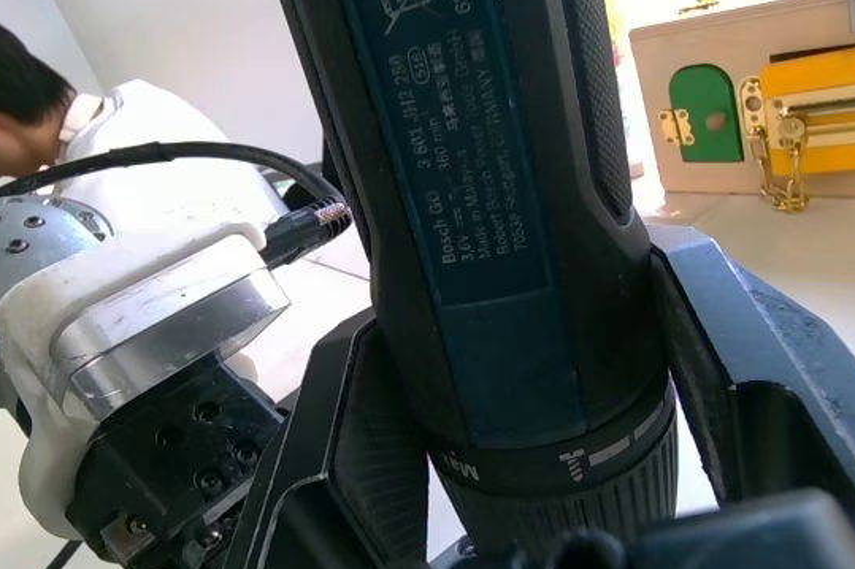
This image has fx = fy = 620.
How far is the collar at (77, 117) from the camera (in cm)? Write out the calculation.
Real size ≈ 8.5 cm
Edge pixels: (61, 142), (92, 96)
Size in the image = √((92 - 61)² + (142 - 96)²) = 55 px
Distance = focal length · real size / size in the image = 620 · 8.5 / 55 = 95.8 cm
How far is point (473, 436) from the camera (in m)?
0.077
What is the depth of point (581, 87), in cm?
6.3
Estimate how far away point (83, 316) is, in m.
0.107
